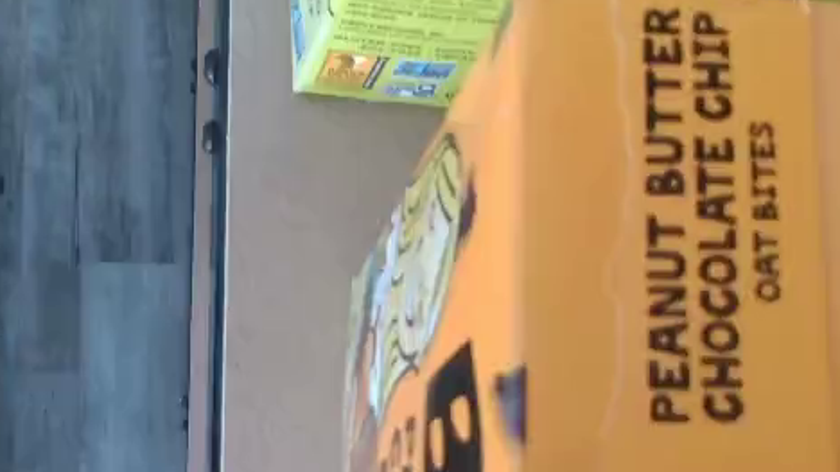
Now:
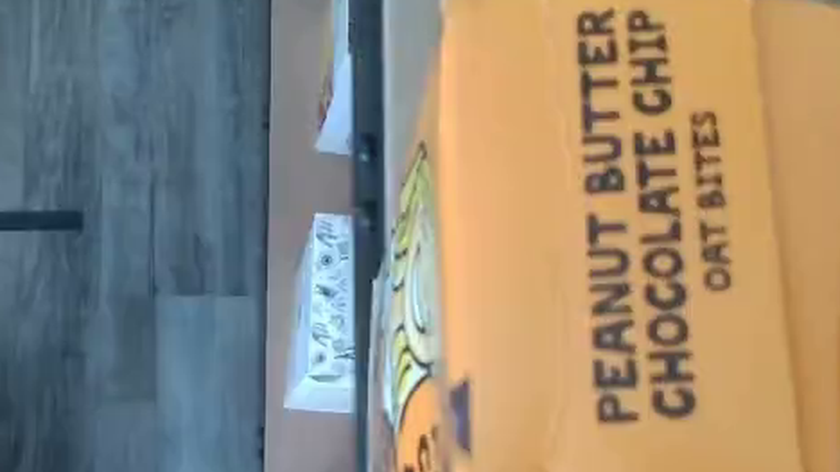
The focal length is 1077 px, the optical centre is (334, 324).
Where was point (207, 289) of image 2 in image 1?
[133, 256]
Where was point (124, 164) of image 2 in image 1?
[47, 126]
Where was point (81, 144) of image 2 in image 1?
[2, 105]
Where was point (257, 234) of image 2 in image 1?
[185, 200]
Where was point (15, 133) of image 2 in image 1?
out of view
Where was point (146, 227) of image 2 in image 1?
[69, 191]
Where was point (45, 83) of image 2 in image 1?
out of view
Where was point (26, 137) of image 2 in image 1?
out of view
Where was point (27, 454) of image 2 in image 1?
out of view
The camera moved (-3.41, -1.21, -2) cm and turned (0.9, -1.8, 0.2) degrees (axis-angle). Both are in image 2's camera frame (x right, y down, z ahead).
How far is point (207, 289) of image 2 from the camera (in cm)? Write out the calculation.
In image 1: (133, 256)
Lens distortion: small
With the camera's turn undone = (133, 256) rotated by (-0.9, 1.8, -0.2) degrees = (168, 274)
Disparity in x = 168 - 207 = -39 px
Pixels from centre = 168 - 334 = -166 px
Depth = (focal length × move right - pixels from centre × move ahead) / disparity = (1077 × (-3.41) - (-166) × (-2)) / (-39) = (-3672.57 - 332) / (-39) = -4004.57 / (-39) = 102.7 cm
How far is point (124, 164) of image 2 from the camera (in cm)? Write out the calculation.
In image 1: (47, 126)
Lens distortion: small
With the camera's turn undone = (47, 126) rotated by (-0.9, 1.8, -0.2) degrees = (83, 146)
Disparity in x = 83 - 124 = -41 px
Pixels from centre = 83 - 334 = -251 px
Depth = (focal length × move right - pixels from centre × move ahead) / disparity = (1077 × (-3.41) - (-251) × (-2)) / (-41) = (-3672.57 - 502) / (-41) = -4174.57 / (-41) = 101.8 cm
